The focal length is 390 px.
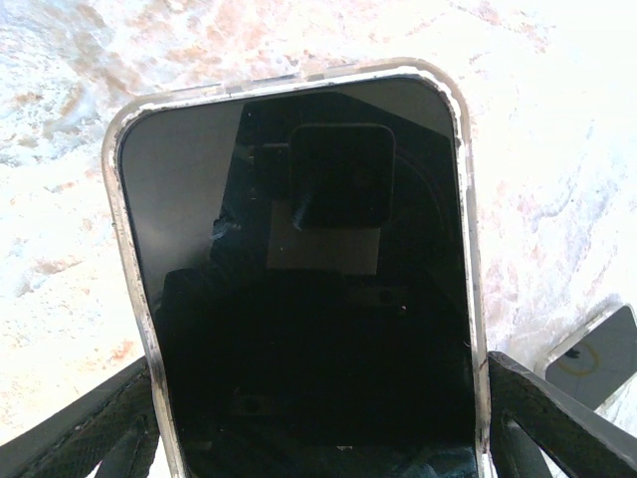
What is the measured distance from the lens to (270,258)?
86mm

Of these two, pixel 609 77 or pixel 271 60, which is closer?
pixel 271 60

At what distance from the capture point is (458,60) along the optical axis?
346 mm

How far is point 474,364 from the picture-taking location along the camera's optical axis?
0.087 meters

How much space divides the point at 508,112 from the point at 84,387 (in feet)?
1.317

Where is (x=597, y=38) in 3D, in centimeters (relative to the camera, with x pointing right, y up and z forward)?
(31.2, 22.5, 42.9)

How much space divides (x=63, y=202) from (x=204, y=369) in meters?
0.180

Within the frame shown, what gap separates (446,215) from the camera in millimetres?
88

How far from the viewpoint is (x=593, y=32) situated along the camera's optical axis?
0.425 m

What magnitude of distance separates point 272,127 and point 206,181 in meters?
0.018

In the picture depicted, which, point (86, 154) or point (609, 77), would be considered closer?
point (86, 154)

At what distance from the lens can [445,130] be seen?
0.282ft

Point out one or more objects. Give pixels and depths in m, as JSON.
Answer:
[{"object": "cased phone", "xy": [299, 288], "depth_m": 0.087}]

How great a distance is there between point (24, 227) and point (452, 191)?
225 millimetres

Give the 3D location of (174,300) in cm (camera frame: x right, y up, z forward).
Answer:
(-3.2, -1.3, 8.6)

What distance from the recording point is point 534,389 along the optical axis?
0.070 metres

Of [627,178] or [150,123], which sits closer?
[150,123]

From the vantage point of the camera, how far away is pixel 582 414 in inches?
2.47
